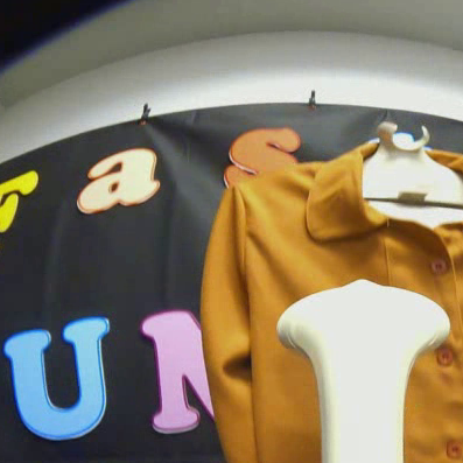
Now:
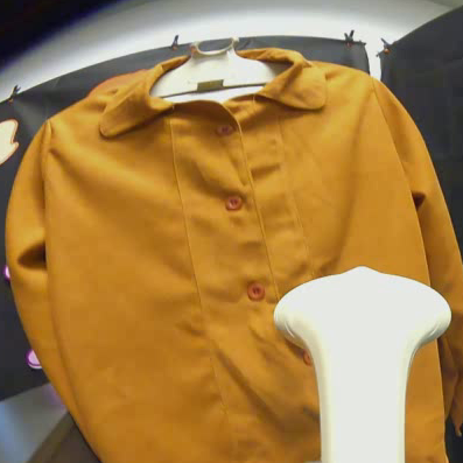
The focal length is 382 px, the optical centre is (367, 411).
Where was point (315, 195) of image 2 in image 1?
out of view
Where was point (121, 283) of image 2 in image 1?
hidden
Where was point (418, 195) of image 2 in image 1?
out of view
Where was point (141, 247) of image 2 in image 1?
hidden
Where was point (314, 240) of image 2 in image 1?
out of view
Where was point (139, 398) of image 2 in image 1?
out of view
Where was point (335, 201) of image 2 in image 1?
out of view
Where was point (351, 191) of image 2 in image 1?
out of view
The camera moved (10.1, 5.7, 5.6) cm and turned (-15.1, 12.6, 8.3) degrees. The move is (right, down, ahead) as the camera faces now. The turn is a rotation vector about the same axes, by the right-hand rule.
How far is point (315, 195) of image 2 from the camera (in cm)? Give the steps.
Same point in image 1: out of view, so can't triangulate
Estimated depth ≈ 30.6 cm
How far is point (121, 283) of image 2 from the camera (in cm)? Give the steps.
Same point in image 1: hidden, so can't triangulate
Estimated depth ≈ 26.1 cm
